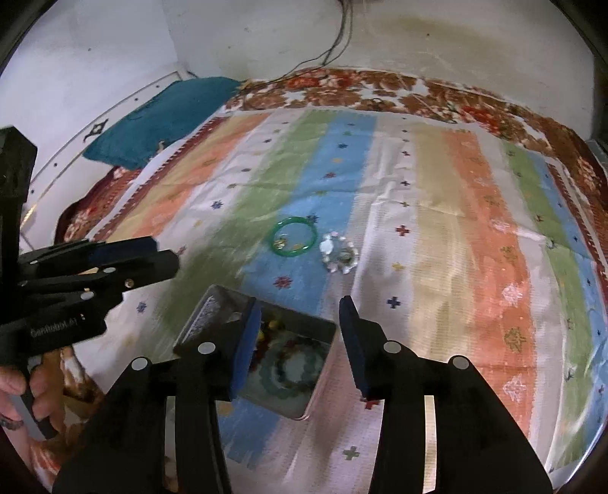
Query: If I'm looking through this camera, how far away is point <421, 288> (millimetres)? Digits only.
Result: 261
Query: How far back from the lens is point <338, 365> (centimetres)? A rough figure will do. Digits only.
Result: 22
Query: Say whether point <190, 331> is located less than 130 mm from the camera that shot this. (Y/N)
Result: N.
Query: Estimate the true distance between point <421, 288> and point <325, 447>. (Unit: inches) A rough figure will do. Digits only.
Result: 8
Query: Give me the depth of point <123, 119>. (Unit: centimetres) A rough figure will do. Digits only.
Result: 63
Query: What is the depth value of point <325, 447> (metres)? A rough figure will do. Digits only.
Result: 0.16
